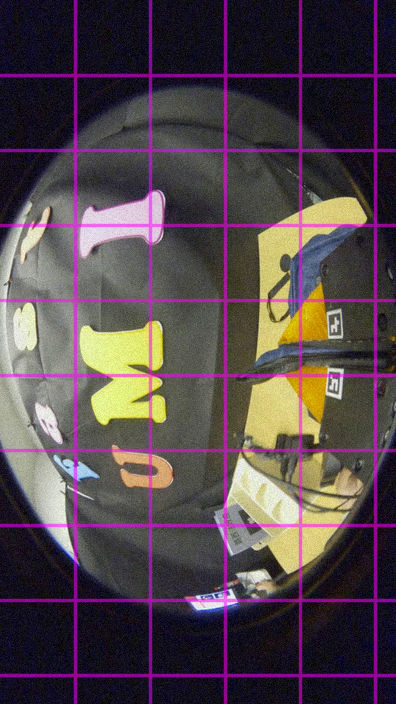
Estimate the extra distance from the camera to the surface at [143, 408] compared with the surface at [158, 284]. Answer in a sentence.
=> The distance from the camera to the surface at [143, 408] exceeds that to the surface at [158, 284] by 99 mm.
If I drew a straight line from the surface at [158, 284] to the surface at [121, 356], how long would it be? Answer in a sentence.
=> In the real scene, the surface at [158, 284] and the surface at [121, 356] are separated by 239 mm, point to point.
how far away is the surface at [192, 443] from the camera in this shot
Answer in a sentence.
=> Relative to the camera, the surface at [192, 443] sits at a depth of 616 mm.
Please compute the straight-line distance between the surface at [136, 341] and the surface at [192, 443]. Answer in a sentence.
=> The segment joining the surface at [136, 341] and the surface at [192, 443] has a length of 447 mm.
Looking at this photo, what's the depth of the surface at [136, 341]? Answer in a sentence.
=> The z-distance from the camera to the surface at [136, 341] is 473 mm.
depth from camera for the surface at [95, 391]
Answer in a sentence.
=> The scene depth at the surface at [95, 391] is 472 mm.
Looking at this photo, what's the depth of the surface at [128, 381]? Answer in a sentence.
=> The scene depth at the surface at [128, 381] is 497 mm.
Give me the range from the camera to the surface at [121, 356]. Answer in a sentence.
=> In camera coordinates, the surface at [121, 356] has a depth of 470 mm.
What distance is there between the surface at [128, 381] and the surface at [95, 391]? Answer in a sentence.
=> The estimated distance from the surface at [95, 391] to the surface at [128, 381] is 149 mm.
